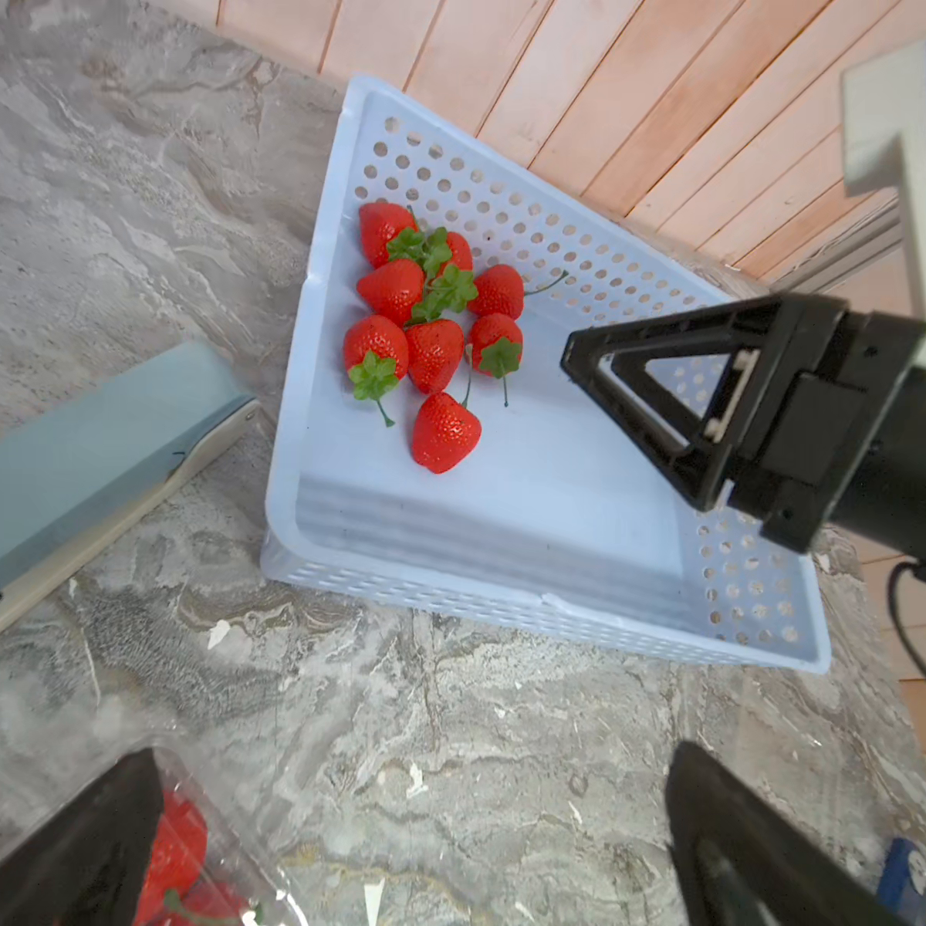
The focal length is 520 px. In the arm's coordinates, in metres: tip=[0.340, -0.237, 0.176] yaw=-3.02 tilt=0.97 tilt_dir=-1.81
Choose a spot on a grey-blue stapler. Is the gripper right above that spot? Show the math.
Grey-blue stapler: pixel (36, 498)
Going straight down, the gripper lands at: (243, 739)
Gap right in the image ≈ -0.085 m
Gap up in the image ≈ 0.070 m
Image right, in the arm's axes = (cos(yaw), sin(yaw)) = (cos(-3.02), sin(-3.02)) = (-0.993, -0.121)
Image up, in the arm's axes = (-sin(yaw), cos(yaw)) = (0.121, -0.993)
Move = gap right * image right + gap up * image up = -0.085 * (-0.993, -0.121) + 0.070 * (0.121, -0.993) = (0.093, -0.059) m
Target = tip + move = (0.340, -0.237) + (0.093, -0.059) = (0.433, -0.296) m
Distance to move = sqrt(0.093^2 + (-0.059)^2) = 0.110 m
Lined up (within 0.02 m)? 0.110 >= 0.02, so no
